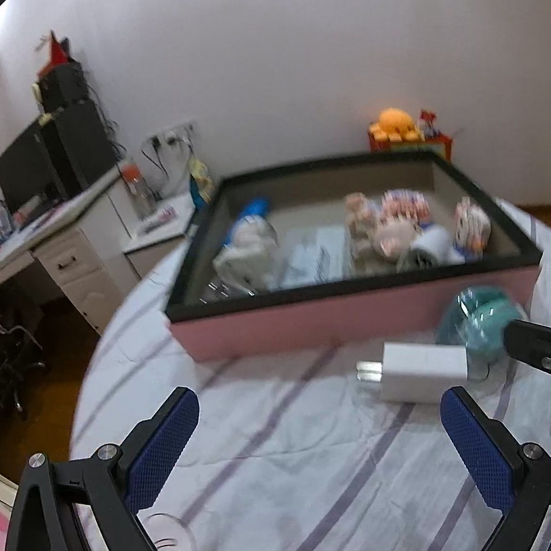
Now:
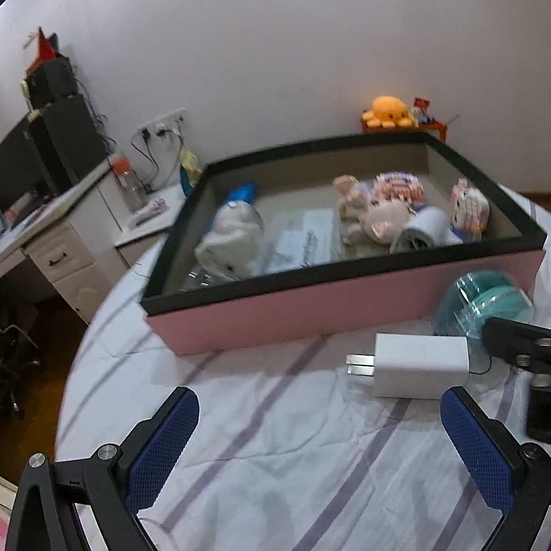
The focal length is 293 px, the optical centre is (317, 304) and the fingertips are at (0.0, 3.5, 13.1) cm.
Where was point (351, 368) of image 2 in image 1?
[361, 375]
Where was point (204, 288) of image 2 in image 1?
[223, 299]
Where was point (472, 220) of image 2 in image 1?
[474, 238]
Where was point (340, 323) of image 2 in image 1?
[351, 333]
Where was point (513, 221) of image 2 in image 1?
[512, 238]
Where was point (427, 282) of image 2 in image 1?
[430, 297]
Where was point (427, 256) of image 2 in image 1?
[431, 273]
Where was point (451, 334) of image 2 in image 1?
[452, 344]
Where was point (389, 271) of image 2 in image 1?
[396, 286]
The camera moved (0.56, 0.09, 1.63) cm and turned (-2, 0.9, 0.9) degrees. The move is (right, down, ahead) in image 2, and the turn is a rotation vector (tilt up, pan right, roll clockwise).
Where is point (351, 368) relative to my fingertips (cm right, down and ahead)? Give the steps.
In image 1: (361, 375)
Lens distortion: small
Corrected for the turn = (361, 375) rotated by (2, -0.9, -0.9) degrees = (357, 363)
Parallax in x = 357 − 351 = 6 px, too small to triangulate
Depth ≈ 17.6 cm
Right of the camera = (x − centre x) × depth / focal length = (351 − 317) × 17.6 / 293 = 2.0 cm
Down from the camera = (y − centre y) × depth / focal length = (368 − 304) × 17.6 / 293 = 3.8 cm
From the fingertips = (right, down, depth) − fingertips = (2.0, 3.8, 17.6) − (0.0, 3.5, 13.1) = (2.0, 0.3, 4.5) cm
Would the fingertips close on that exact spot? no
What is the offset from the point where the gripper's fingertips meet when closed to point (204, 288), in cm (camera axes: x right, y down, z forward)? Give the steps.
In image 1: (223, 299)
Lens distortion: too large to triangulate
Depth ≈ 16.3 cm
Right of the camera ≈ -6.6 cm
Down from the camera ≈ -1.0 cm
From the fingertips = (right, down, depth) − fingertips = (-6.6, -1.0, 16.3) − (0.0, 3.5, 13.1) = (-6.6, -4.5, 3.2) cm
Would the fingertips close on that exact spot? no
